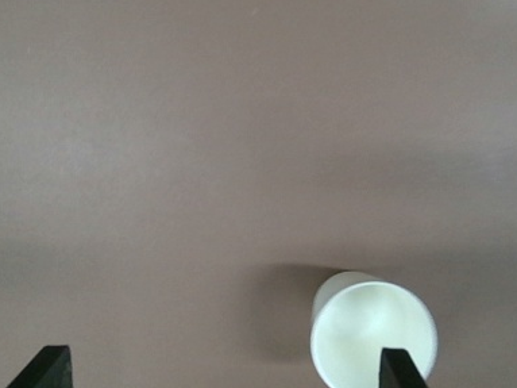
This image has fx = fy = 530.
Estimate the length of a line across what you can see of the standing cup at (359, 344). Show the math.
True size ≈ 7.8 cm
Endpoints: (315, 370), (426, 308)
Apparent size = sqrt((426 - 315)^2 + (370 - 308)^2) = 127 px
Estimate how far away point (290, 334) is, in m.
0.407
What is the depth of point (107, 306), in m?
0.407
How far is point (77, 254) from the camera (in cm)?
40.6
